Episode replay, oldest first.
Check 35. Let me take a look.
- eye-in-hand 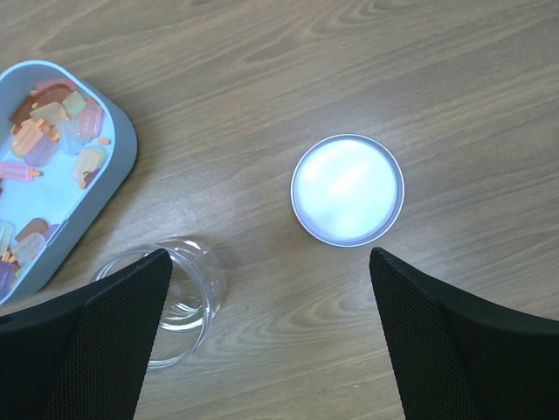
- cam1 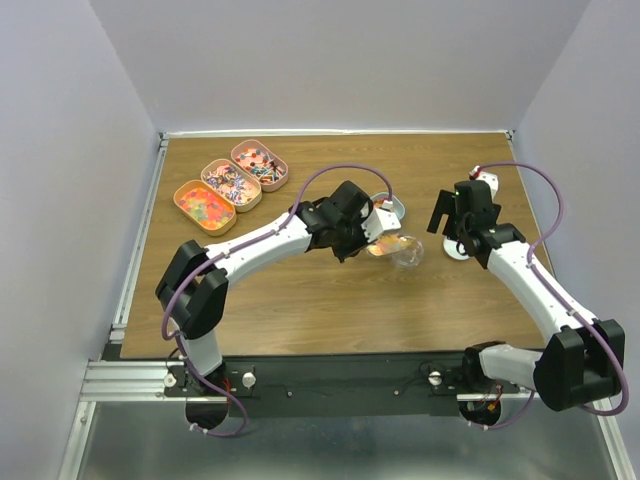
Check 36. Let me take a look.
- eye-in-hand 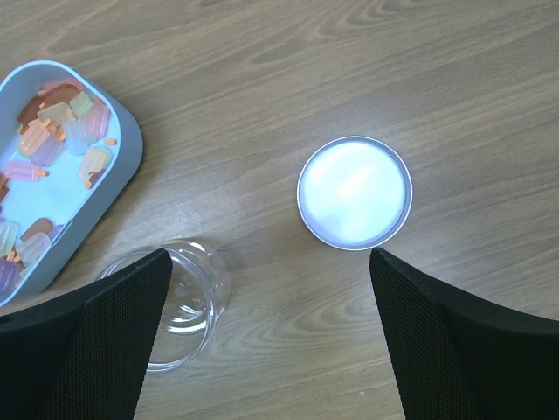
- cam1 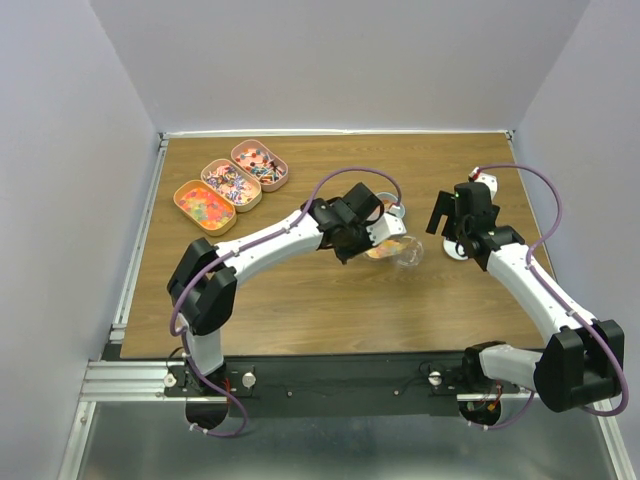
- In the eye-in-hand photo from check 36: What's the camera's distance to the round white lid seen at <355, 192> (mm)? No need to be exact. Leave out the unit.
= 266
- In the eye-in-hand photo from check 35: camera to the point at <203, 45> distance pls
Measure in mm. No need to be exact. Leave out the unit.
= 276
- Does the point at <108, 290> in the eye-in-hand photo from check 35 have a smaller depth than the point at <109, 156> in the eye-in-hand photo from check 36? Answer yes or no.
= Yes.
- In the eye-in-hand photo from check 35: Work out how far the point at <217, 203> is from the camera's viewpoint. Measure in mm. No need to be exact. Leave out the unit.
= 279
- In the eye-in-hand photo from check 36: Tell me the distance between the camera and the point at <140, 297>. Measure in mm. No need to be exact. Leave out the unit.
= 119
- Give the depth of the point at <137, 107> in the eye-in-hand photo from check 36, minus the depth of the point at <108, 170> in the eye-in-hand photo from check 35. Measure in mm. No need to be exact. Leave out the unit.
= 37
